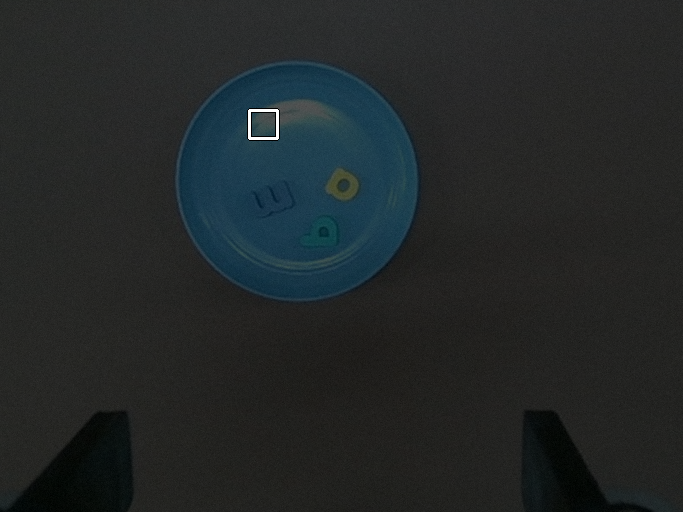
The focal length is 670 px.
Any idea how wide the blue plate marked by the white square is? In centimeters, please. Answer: Just about 19.9cm.
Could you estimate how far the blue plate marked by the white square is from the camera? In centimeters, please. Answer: The blue plate marked by the white square sits about 55.7cm away.
